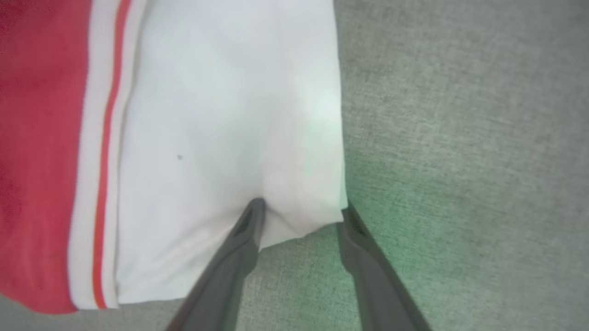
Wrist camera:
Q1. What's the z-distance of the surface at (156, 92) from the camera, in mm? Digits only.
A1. 87

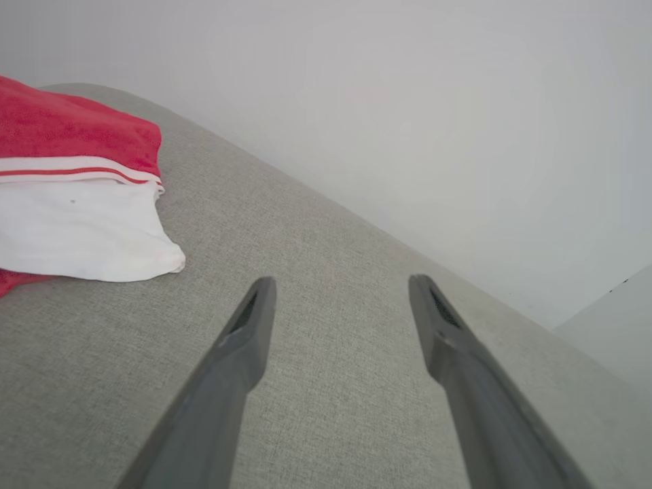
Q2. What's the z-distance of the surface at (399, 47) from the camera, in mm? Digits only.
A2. 474

